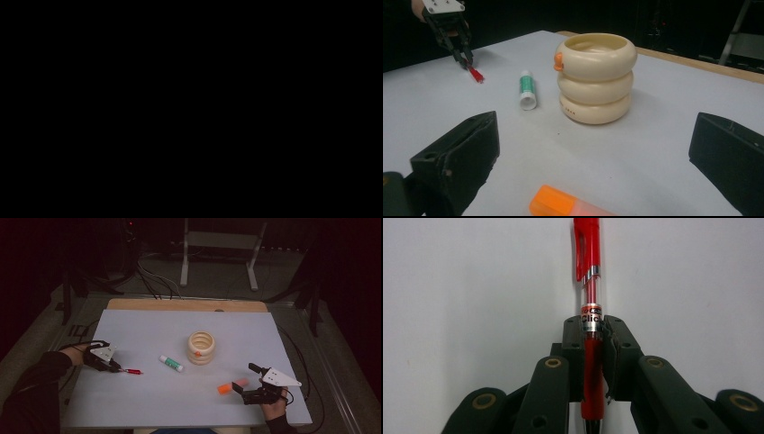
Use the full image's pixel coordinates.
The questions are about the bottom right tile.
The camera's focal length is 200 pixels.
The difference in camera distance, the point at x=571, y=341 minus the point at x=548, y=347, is -4 cm.
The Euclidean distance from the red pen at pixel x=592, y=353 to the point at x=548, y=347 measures 3 cm.
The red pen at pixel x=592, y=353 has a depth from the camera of 9 cm.
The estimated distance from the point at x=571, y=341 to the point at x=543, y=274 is 6 cm.
